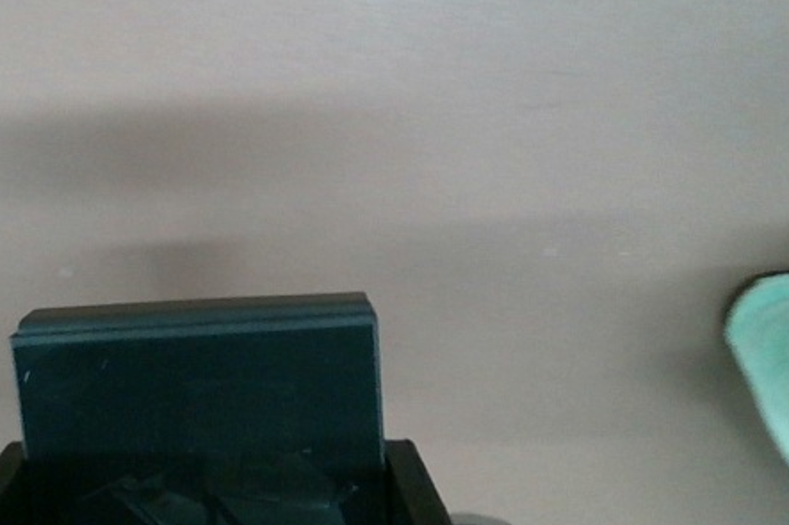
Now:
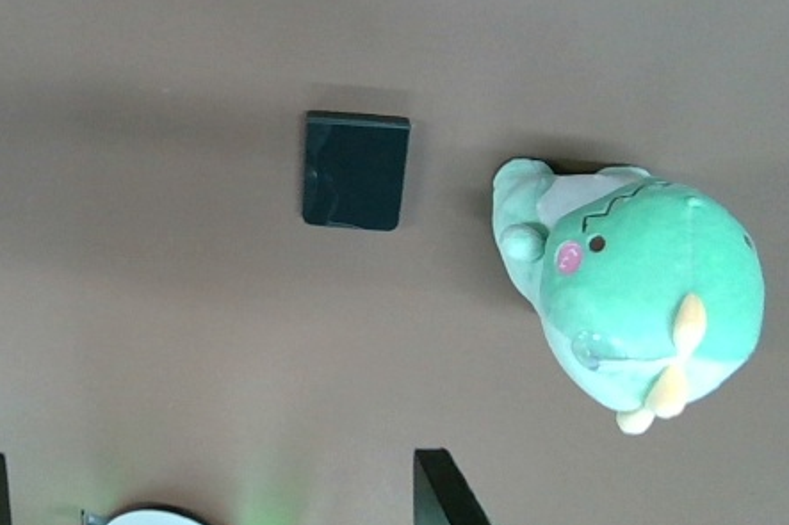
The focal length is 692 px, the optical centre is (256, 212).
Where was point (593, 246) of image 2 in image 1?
out of view
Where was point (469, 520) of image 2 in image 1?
on the gripper
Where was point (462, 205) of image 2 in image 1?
[665, 384]
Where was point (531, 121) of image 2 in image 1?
[775, 201]
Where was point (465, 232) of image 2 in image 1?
[680, 433]
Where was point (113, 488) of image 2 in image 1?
out of view
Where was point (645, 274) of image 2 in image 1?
out of view
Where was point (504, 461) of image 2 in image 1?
out of view
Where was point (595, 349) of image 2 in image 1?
out of view
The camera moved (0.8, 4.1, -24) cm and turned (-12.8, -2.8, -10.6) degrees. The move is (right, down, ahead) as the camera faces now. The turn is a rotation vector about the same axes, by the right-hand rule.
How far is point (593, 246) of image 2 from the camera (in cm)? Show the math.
Same point in image 1: out of view, so can't triangulate
Depth by eye ≈ 33.9 cm
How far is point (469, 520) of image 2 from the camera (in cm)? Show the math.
Same point in image 1: it moves with the camera, so can't triangulate
Depth by eye ≈ 11.7 cm
